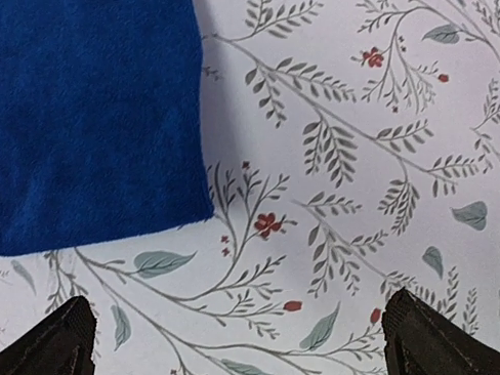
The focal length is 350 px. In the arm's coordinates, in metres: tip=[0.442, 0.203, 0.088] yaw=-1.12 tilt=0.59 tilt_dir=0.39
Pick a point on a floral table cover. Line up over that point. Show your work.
Floral table cover: pixel (382, 79)
Going straight down, the gripper lands at: (233, 263)
Gap right in the image ≈ 0.090 m
Gap up in the image ≈ 0.098 m
Image right, in the arm's axes = (cos(yaw), sin(yaw)) = (cos(-1.12), sin(-1.12)) = (0.436, -0.900)
Image up, in the arm's axes = (-sin(yaw), cos(yaw)) = (0.900, 0.436)
Move = gap right × image right + gap up × image up = 0.090 × (0.436, -0.900) + 0.098 × (0.900, 0.436) = (0.127, -0.038) m
Target = tip + move = (0.442, 0.203) + (0.127, -0.038) = (0.569, 0.165) m
Distance to move = √(0.127² + (-0.038)²) = 0.133 m
Lined up to begin with (within 0.02 m)? 0.133 ≥ 0.02, so no
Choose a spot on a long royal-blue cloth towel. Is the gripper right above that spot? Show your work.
Long royal-blue cloth towel: pixel (88, 44)
Going straight down, the gripper lands at: (233, 263)
Gap right in the image ≈ -0.078 m
Gap up in the image ≈ 0.118 m
Image right, in the arm's axes = (cos(yaw), sin(yaw)) = (cos(-1.12), sin(-1.12)) = (0.436, -0.900)
Image up, in the arm's axes = (-sin(yaw), cos(yaw)) = (0.900, 0.436)
Move = gap right × image right + gap up × image up = -0.078 × (0.436, -0.900) + 0.118 × (0.900, 0.436) = (0.072, 0.122) m
Target = tip + move = (0.442, 0.203) + (0.072, 0.122) = (0.514, 0.325) m
Distance to move = √(0.072² + 0.122²) = 0.142 m
Lined up (within 0.02 m)? 0.142 ≥ 0.02, so no
